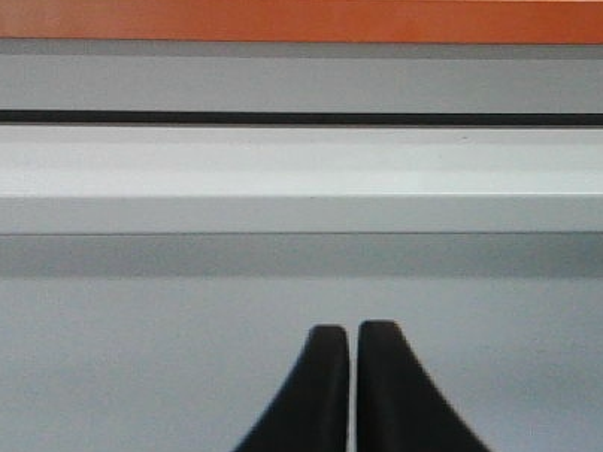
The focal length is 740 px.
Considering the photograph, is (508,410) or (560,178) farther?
(508,410)

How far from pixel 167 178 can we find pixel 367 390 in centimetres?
23.8

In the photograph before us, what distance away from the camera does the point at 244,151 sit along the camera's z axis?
33.8cm

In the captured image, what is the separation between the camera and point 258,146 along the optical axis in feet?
1.11

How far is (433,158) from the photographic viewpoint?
1.084 feet

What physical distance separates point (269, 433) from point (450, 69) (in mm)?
284

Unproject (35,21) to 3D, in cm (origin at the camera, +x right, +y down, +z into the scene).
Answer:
(-11.4, -8.8, 32.4)

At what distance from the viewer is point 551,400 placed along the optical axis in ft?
1.25

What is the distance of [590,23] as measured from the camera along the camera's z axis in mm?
318

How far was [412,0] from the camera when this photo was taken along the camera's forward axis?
12.38 inches

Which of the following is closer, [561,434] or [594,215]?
[594,215]

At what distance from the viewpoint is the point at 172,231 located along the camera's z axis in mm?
324

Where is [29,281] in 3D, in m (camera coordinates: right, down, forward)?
(-0.123, 0.025, 0.346)

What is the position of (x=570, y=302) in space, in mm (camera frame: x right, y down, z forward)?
(130, 37, 352)

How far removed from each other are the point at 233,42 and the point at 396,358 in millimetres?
257

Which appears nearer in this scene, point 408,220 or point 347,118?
point 408,220

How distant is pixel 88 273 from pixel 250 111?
106 millimetres

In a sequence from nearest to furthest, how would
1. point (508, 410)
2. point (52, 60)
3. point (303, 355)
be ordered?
point (303, 355), point (52, 60), point (508, 410)

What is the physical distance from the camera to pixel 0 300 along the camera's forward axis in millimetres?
352

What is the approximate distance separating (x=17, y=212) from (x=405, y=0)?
0.619 feet

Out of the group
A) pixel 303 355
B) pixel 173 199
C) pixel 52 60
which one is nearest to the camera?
pixel 303 355

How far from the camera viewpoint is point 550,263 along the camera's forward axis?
0.34m

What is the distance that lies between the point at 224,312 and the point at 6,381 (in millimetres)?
115
